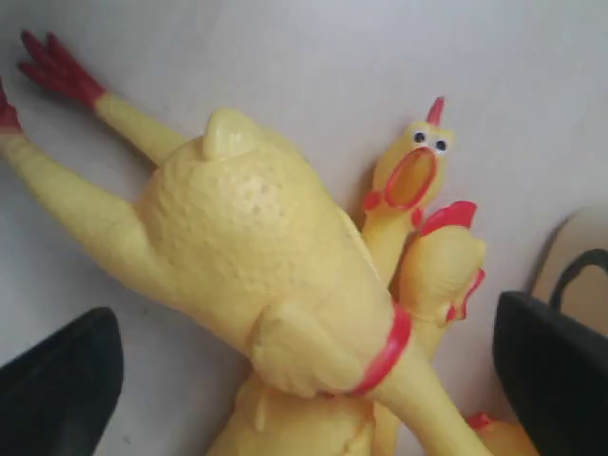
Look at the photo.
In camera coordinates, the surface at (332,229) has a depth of 0.162 m.
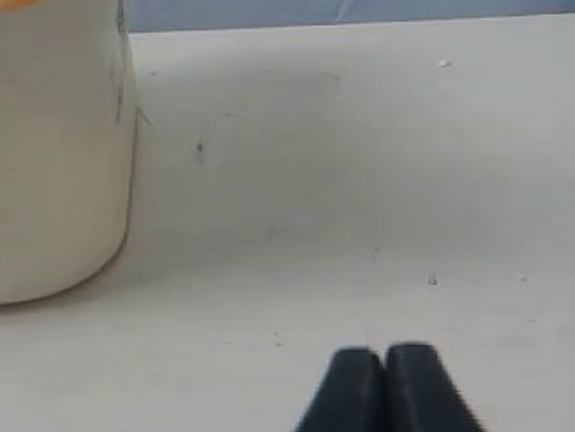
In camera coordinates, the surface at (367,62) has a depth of 0.630 m.
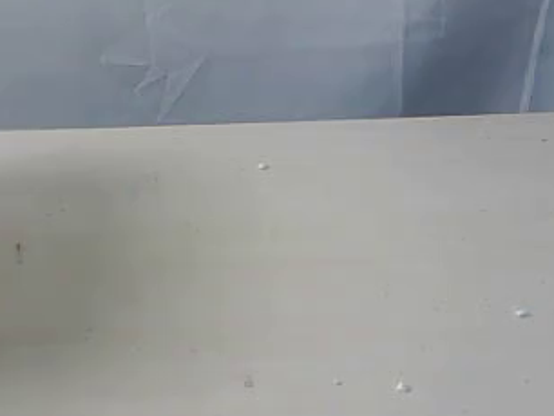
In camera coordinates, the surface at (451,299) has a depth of 0.500 m.
